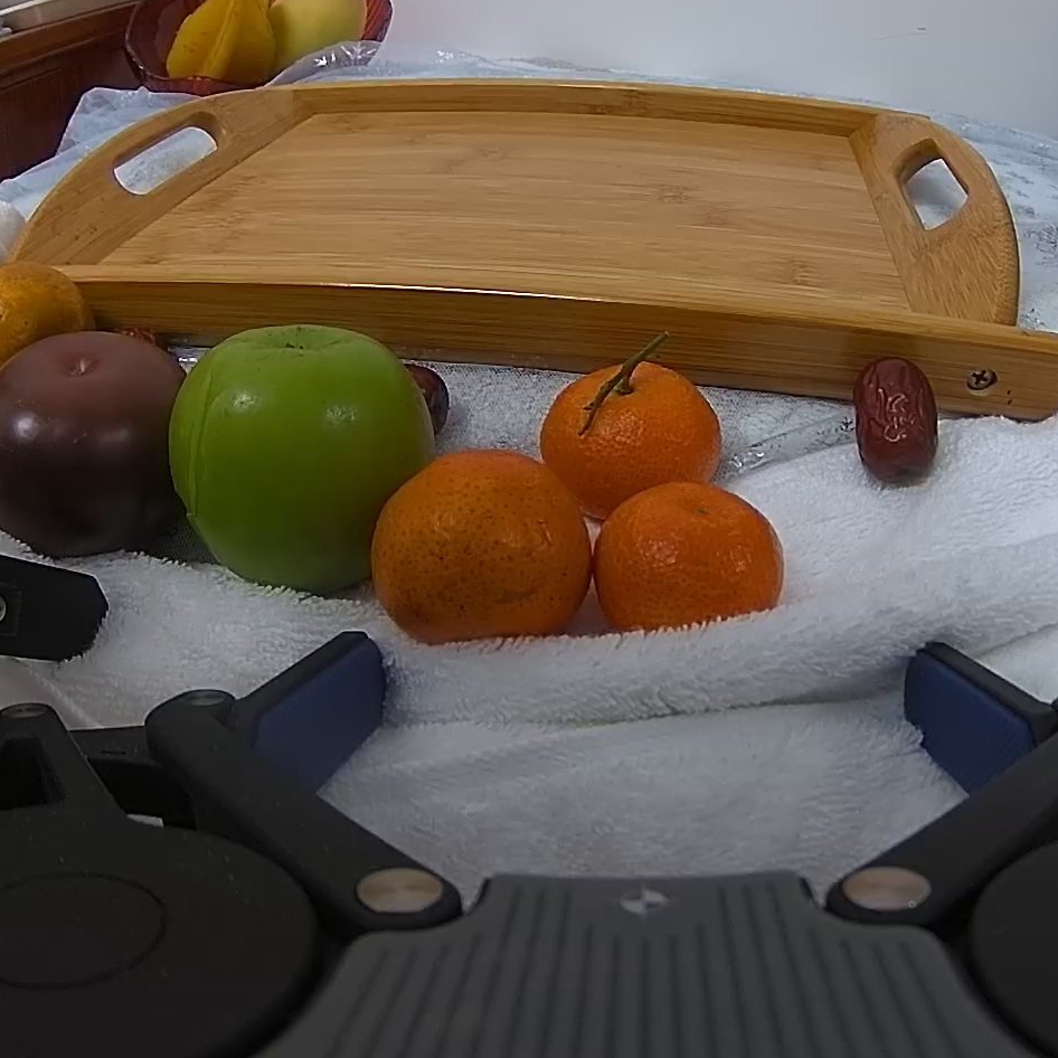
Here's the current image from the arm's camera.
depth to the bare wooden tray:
11.4 in.
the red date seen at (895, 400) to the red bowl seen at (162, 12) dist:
25.9 in.
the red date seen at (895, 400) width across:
0.8 in.
